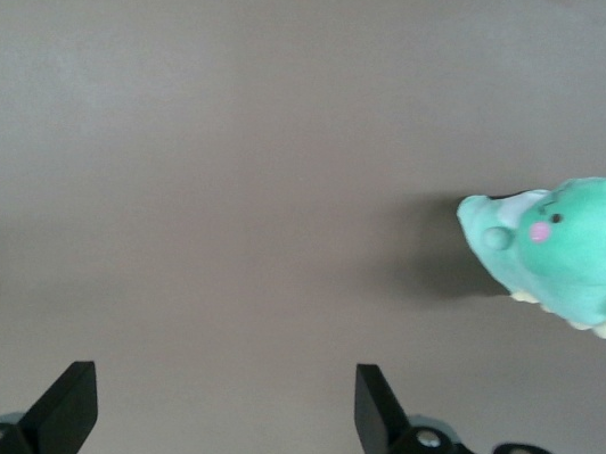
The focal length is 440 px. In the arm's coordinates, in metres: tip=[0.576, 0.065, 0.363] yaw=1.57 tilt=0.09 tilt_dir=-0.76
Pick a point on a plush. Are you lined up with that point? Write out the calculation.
Plush: at (548, 244)
Going straight down, the gripper lands at: (266, 208)
Gap right in the picture ~ 0.237 m
Gap up in the picture ~ -0.002 m
Picture right, in the arm's axes = (cos(yaw), sin(yaw)) = (cos(1.57), sin(1.57)) = (0.001, 1.000)
Picture up, in the arm's axes = (-sin(yaw), cos(yaw)) = (-1.000, 0.001)
Move = gap right * picture right + gap up * picture up = 0.237 * (0.001, 1.000) + (-0.002) * (-1.000, 0.001) = (0.002, 0.237) m
Target = tip + move = (0.576, 0.065) + (0.002, 0.237) = (0.578, 0.302) m
Distance to move = sqrt(0.002**2 + 0.237**2) = 0.237 m
Lined up (within 0.02 m)? 0.237 >= 0.02, so no
